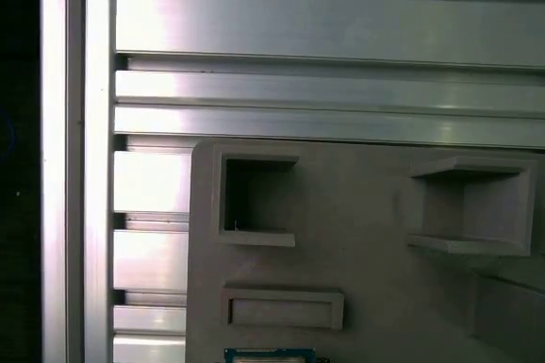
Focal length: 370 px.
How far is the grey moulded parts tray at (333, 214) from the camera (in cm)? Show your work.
Real span ≈ 14.6 cm
Edge pixels: (187, 287), (491, 299)
Span in pixels = √((491 − 187)² + (299 − 287)²) = 304 px
Distance = focal length × real span ÷ span in pixels = 370 × 14.6 ÷ 304 = 17.8 cm
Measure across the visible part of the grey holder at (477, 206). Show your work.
Real span ≈ 3.9 cm
Edge pixels: (469, 253), (474, 157)
Span in pixels = √((474 − 469)² + (253 − 157)²) = 96 px
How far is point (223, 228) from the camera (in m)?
0.15
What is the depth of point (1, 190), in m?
1.01
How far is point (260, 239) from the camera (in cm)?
14.6
